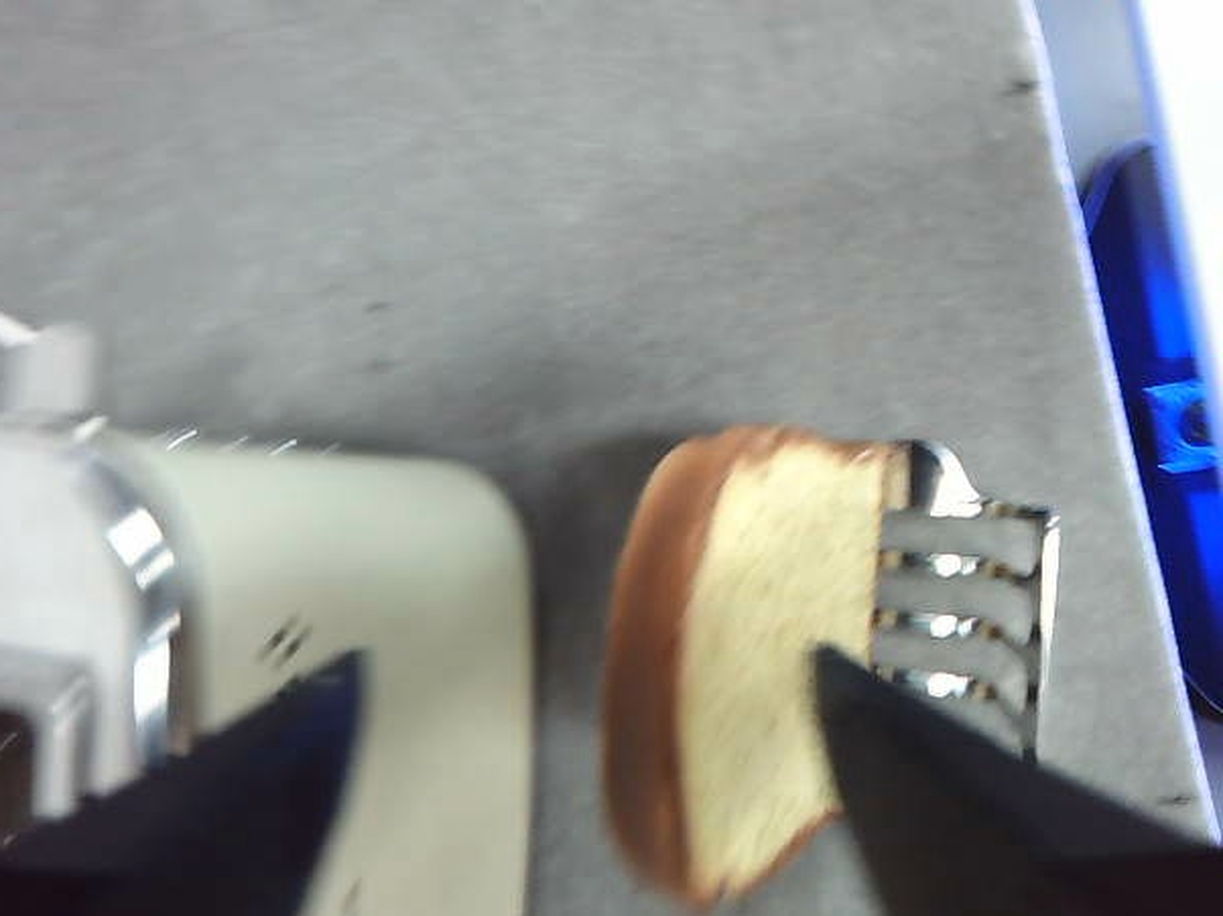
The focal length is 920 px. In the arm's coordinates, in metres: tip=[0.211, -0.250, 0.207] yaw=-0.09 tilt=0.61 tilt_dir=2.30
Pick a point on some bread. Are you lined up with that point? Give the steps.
Bread: pixel (754, 673)
Spot straight below the gripper: (587, 675)
Error right in the picture ≈ -0.005 m (measured in the arm's xy plane; from this camera angle, the point appears right of the landing spot)
Error up in the picture ≈ -0.013 m
Picture right, in the arm's axes = (cos(yaw), sin(yaw)) = (cos(-0.09), sin(-0.09)) = (0.996, -0.090)
Picture up, in the arm's axes = (-sin(yaw), cos(yaw)) = (0.090, 0.996)
Move = error right × picture right + error up × picture up = -0.005 × (0.996, -0.090) + (-0.013) × (0.090, 0.996) = (-0.006, -0.012) m
Target = tip + move = (0.211, -0.250) + (-0.006, -0.012) = (0.205, -0.262) m
Length of the move = √((-0.006)² + (-0.012)²) = 0.013 m
Lined up (within 0.02 m)? 0.013 < 0.02, so yes
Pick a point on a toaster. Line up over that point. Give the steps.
Toaster: pixel (372, 612)
Spot straight below the gripper: (587, 675)
Error right in the picture ≈ -0.103 m
Error up in the picture ≈ 0.000 m
Picture right, in the arm's axes = (cos(yaw), sin(yaw)) = (cos(-0.09), sin(-0.09)) = (0.996, -0.090)
Picture up, in the arm's axes = (-sin(yaw), cos(yaw)) = (0.090, 0.996)
Move = error right × picture right + error up × picture up = -0.103 × (0.996, -0.090) + 0.000 × (0.090, 0.996) = (-0.103, 0.009) m
Target = tip + move = (0.211, -0.250) + (-0.103, 0.009) = (0.108, -0.241) m
Length of the move = √((-0.103)² + 0.009²) = 0.103 m
Already lined up (within 0.02 m)? 0.103 ≥ 0.02, so no
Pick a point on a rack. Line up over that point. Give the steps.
Rack: pixel (968, 590)
Spot straight below the gripper: (587, 675)
Error right in the picture ≈ 0.033 m
Error up in the picture ≈ 0.000 m
Picture right, in the arm's axes = (cos(yaw), sin(yaw)) = (cos(-0.09), sin(-0.09)) = (0.996, -0.090)
Picture up, in the arm's axes = (-sin(yaw), cos(yaw)) = (0.090, 0.996)
Move = error right × picture right + error up × picture up = 0.033 × (0.996, -0.090) + 0.000 × (0.090, 0.996) = (0.033, -0.003) m
Target = tip + move = (0.211, -0.250) + (0.033, -0.003) = (0.244, -0.253) m
Length of the move = √(0.033² + (-0.003)²) = 0.033 m
Already lined up (within 0.02 m)? 0.033 ≥ 0.02, so no
